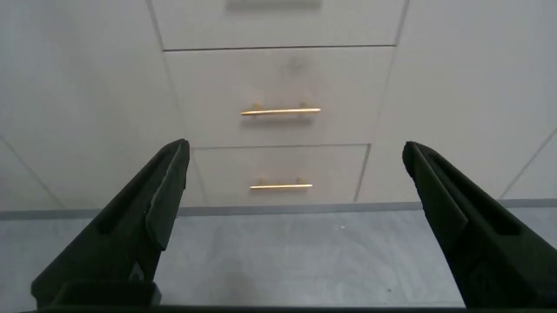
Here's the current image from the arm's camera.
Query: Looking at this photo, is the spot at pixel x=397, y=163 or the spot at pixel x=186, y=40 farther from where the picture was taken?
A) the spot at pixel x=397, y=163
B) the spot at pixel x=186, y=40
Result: A
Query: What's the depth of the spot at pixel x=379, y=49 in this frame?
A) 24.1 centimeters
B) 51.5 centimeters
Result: B
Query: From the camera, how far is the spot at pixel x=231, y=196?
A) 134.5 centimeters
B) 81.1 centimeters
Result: B
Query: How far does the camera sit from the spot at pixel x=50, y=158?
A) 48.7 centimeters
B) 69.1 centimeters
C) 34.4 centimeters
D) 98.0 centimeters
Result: B
